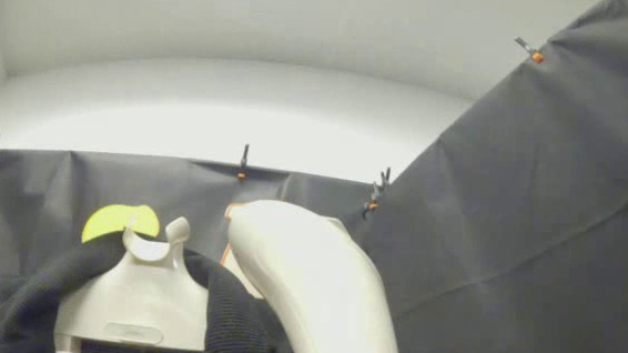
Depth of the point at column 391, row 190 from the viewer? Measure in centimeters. 85.3 centimeters
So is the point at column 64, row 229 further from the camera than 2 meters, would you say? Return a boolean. false
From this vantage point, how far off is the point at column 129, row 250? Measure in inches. 10.9 inches
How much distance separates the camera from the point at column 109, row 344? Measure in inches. 8.3 inches
